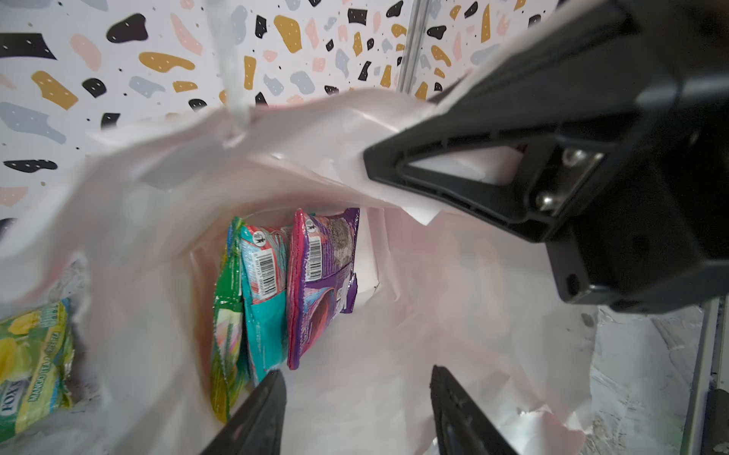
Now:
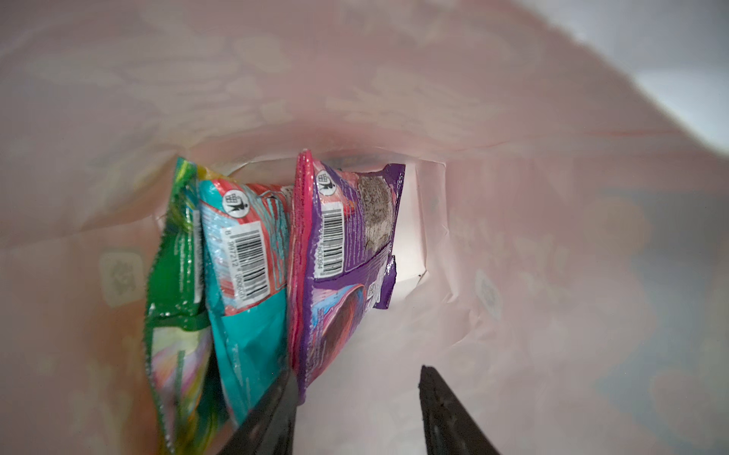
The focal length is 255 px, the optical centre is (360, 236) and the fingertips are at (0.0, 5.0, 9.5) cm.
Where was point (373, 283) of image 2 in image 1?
[340, 288]
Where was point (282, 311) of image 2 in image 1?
[284, 303]
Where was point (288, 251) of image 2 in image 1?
[287, 266]
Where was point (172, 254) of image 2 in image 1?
[228, 268]
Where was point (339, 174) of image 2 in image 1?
[317, 219]
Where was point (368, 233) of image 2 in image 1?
[336, 255]
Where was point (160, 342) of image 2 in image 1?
[221, 318]
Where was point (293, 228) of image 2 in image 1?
[292, 252]
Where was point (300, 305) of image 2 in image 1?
[296, 299]
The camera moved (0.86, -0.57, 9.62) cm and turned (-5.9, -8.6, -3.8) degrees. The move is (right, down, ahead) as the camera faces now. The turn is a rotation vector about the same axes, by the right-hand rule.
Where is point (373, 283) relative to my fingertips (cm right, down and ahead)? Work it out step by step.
Same point in image 1: (340, 288)
Lens distortion: small, but non-square pixels can throw off triangulation
Depth ≈ 16.6 cm
Right of the camera ≈ 0.8 cm
Down from the camera ≈ 2.9 cm
Offset = (right, down, depth) - fingertips = (0.8, 2.9, 16.6) - (0.0, 5.0, 9.5) = (0.8, -2.1, 7.1) cm
Between the fingers? no
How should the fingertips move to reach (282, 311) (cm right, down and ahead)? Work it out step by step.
Same point in image 1: (284, 303)
Lens distortion: small
With the camera's turn undone = (284, 303) rotated by (5.9, 8.6, 3.8) degrees = (322, 270)
Disparity in y = 270 - 311 = -41 px
Pixels from centre = 270 - 236 = 34 px
Depth = (focal length * move down - pixels from centre * move ahead) / disparity = (255 * (-0.57) - 34 * 9.62) / (-41) = (-145.35 - 327.08) / (-41) = -472.43 / (-41) = 11.5 cm
Right of the camera ≈ -3.5 cm
Down from the camera ≈ 3.2 cm
Offset = (right, down, depth) - fingertips = (-3.5, 3.2, 11.5) - (0.0, 5.0, 9.5) = (-3.5, -1.8, 2.0) cm
Between the fingers? no
